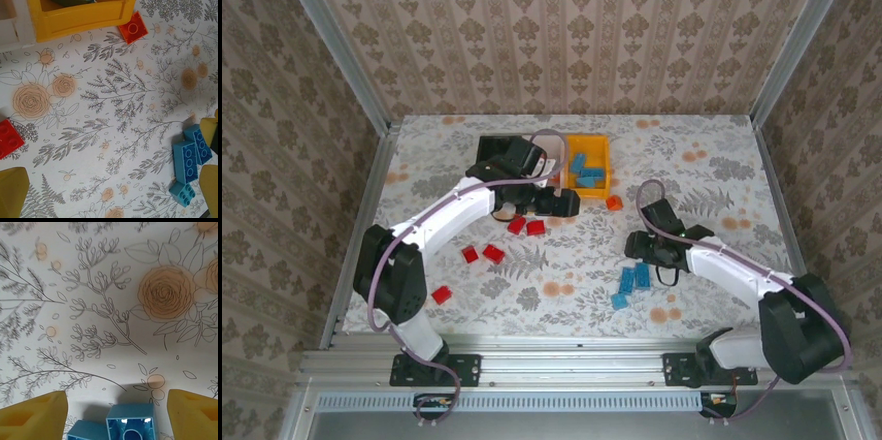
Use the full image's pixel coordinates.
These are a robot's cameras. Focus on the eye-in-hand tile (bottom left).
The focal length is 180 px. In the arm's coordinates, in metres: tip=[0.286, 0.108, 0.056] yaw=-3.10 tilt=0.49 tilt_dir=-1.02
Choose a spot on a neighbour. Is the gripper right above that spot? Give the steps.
Neighbour: at (83, 432)
Going straight down, the gripper lands at: (130, 376)
Offset right in the image ≈ -0.033 m
Offset up in the image ≈ -0.039 m
Image right, in the arm's axes = (cos(yaw), sin(yaw)) = (cos(-3.10), sin(-3.10)) = (-0.999, -0.042)
Image up, in the arm's axes = (-sin(yaw), cos(yaw)) = (0.042, -0.999)
Move = offset right * image right + offset up * image up = -0.033 * (-0.999, -0.042) + (-0.039) * (0.042, -0.999) = (0.031, 0.040) m
Target = tip + move = (0.286, 0.108) + (0.031, 0.040) = (0.317, 0.148) m
Distance to move = sqrt(0.031^2 + 0.040^2) = 0.051 m
Lined up (within 0.02 m)? 0.051 >= 0.02, so no
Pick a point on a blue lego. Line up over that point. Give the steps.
Blue lego: at (129, 423)
Going straight down, the gripper lands at: (130, 376)
Offset right in the image ≈ 0.002 m
Offset up in the image ≈ -0.030 m
Image right, in the arm's axes = (cos(yaw), sin(yaw)) = (cos(-3.10), sin(-3.10)) = (-0.999, -0.042)
Image up, in the arm's axes = (-sin(yaw), cos(yaw)) = (0.042, -0.999)
Move = offset right * image right + offset up * image up = 0.002 * (-0.999, -0.042) + (-0.030) * (0.042, -0.999) = (-0.003, 0.030) m
Target = tip + move = (0.286, 0.108) + (-0.003, 0.030) = (0.283, 0.138) m
Distance to move = sqrt((-0.003)^2 + 0.030^2) = 0.030 m
Already lined up (within 0.02 m)? 0.030 >= 0.02, so no
